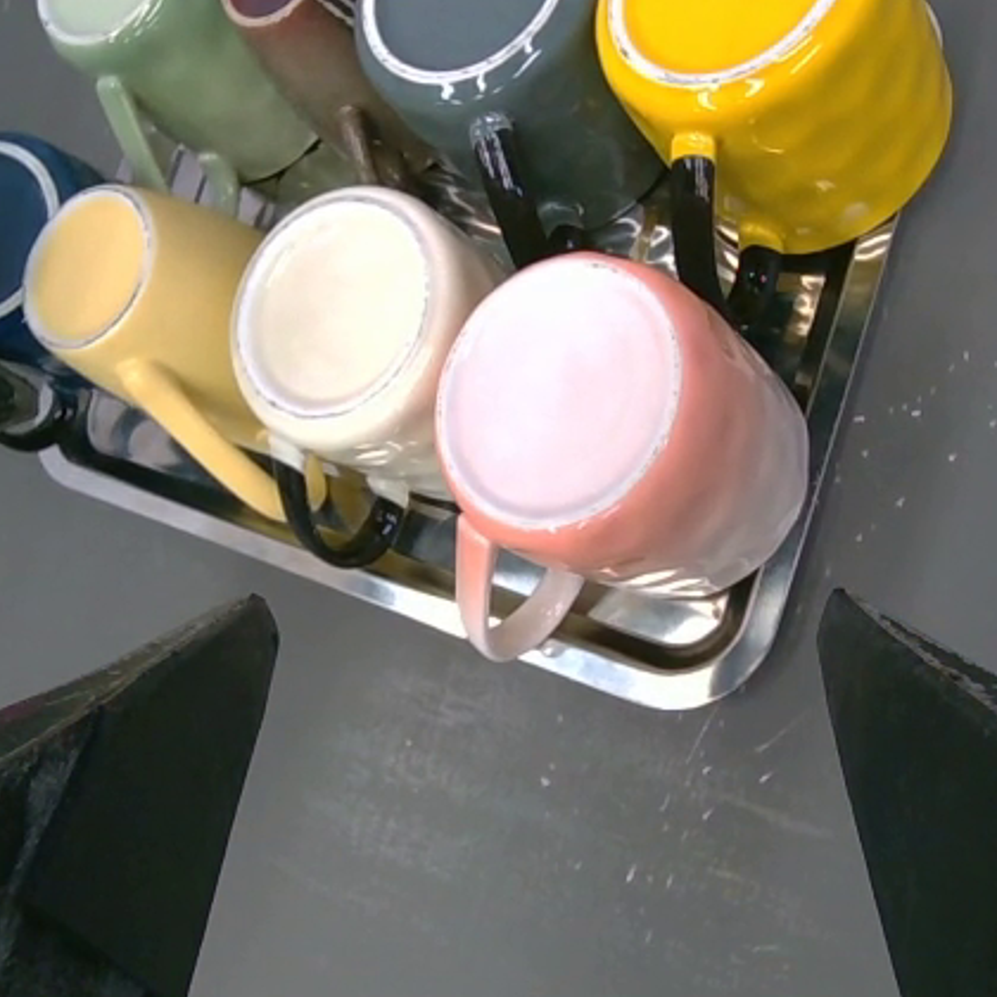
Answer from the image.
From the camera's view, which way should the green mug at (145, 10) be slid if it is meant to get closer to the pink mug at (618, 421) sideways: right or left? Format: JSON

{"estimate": "right"}

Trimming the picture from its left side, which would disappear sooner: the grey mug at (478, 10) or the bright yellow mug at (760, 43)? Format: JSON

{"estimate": "the grey mug"}

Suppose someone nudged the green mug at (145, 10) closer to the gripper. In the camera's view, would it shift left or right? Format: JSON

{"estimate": "right"}

